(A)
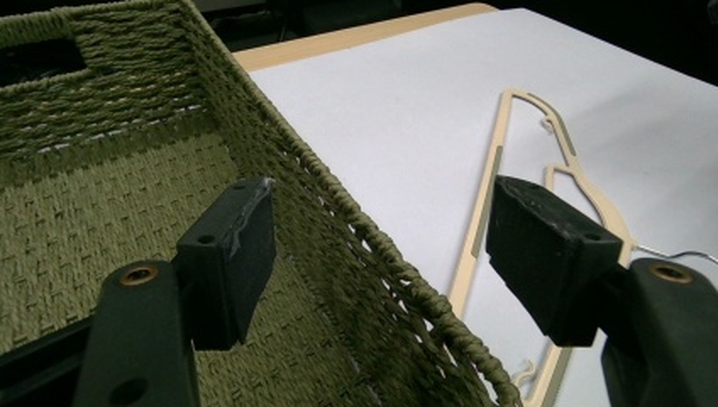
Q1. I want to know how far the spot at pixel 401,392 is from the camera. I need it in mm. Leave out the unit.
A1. 183

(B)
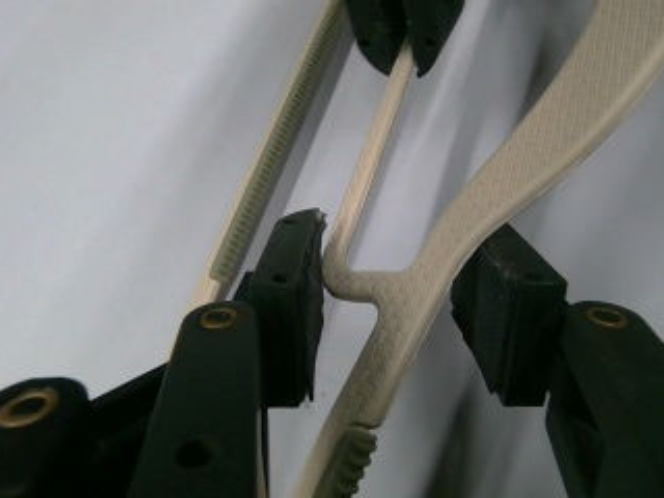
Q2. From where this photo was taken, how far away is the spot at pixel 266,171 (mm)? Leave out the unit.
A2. 163

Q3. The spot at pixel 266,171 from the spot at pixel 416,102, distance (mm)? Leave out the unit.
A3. 58

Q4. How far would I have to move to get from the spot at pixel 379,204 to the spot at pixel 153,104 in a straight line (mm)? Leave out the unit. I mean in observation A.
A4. 243

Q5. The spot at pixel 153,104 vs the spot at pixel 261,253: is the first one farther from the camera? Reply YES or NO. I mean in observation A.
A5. YES

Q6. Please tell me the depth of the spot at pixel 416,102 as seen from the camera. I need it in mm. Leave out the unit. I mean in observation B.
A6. 156

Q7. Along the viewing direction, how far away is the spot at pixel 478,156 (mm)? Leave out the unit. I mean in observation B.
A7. 139

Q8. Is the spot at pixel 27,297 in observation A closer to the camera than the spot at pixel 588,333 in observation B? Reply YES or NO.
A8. NO

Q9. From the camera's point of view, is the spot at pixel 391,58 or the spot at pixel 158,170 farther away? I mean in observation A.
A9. spot at pixel 391,58

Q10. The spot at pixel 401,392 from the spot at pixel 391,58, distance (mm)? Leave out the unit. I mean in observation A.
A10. 444

